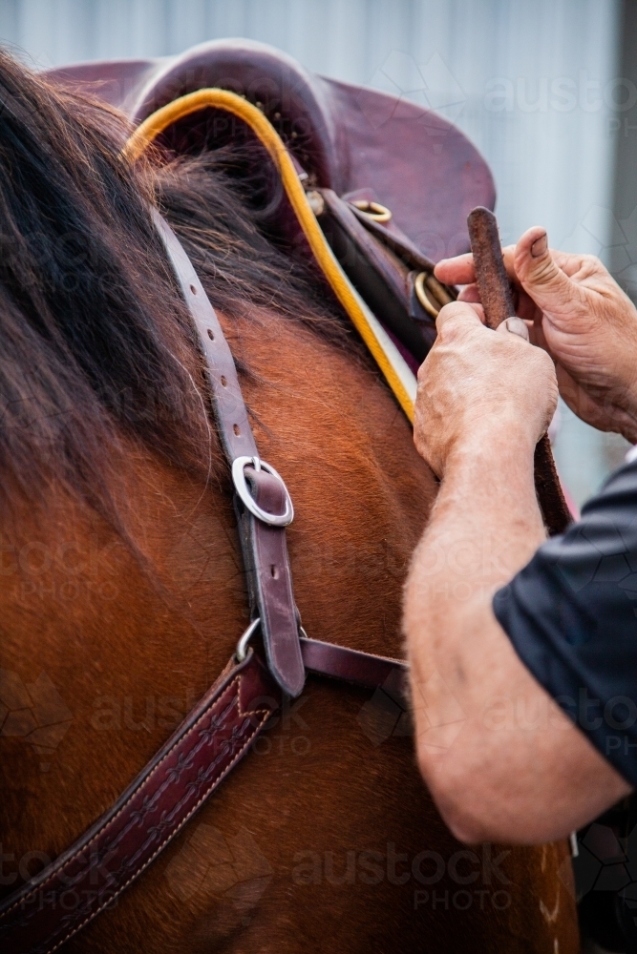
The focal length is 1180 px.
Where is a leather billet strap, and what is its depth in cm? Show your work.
Location: (267, 486)
Edge pixels: (153, 211), (298, 692)
Apparent span = √((298 - 153)² + (692 - 211)²) = 502 px
Actual span ≈ 32.3 cm
Distance from the camera = focal length · actual span / apparent span = 1180 · 32.3 / 502 = 75.9 cm
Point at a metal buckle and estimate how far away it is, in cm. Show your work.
Location: (250, 498)
Edge pixels: (236, 458), (285, 526)
Apparent span = √((285 - 236)² + (526 - 458)²) = 84 px
Actual span ≈ 5.3 cm
Distance from the camera = focal length · actual span / apparent span = 1180 · 5.3 / 84 = 74.5 cm
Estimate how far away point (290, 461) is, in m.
0.817
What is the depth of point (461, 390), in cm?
81.3
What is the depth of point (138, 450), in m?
0.760
